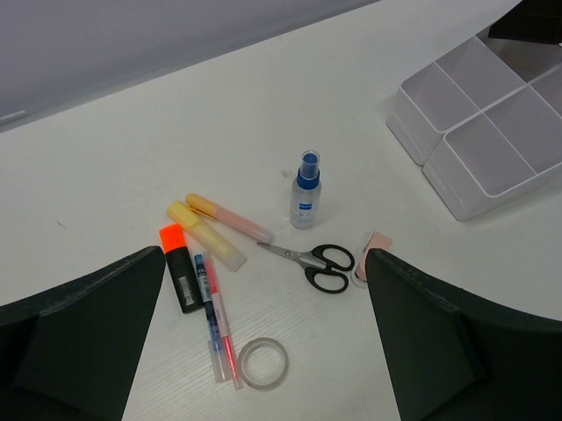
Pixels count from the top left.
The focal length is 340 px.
Work out how far the gripper fingertips are from the pink eraser at (378, 241).
Options: 0.153m | 0.794m | 0.459m | 0.265m
Answer: 0.265m
How far sideways must you move the gripper to be aligned with the white organiser tray at (475, 117)?
Options: 0.234m to the left | 0.234m to the right
Answer: 0.234m to the right
Would a 0.07m advance of the TCP along its approach vector fall short of the blue-capped bottle at (305, 193)?
Options: Yes | No
Answer: Yes
Should you shift left or right to be lined up with the blue-capped bottle at (305, 193)?
Options: left | right
Answer: right
How far off are the gripper fingertips from the orange highlighter at (198, 203)?
Options: 0.566m | 0.289m
Answer: 0.289m
How far to the side of the end effector does the yellow highlighter at (199, 230) lie?
Options: 0.088m to the left | 0.088m to the right
Answer: 0.088m to the left
What forward distance along the tool axis separates the fingertips from the white organiser tray at (475, 117)?
Options: 0.387m | 0.872m | 0.258m | 0.581m
Answer: 0.258m
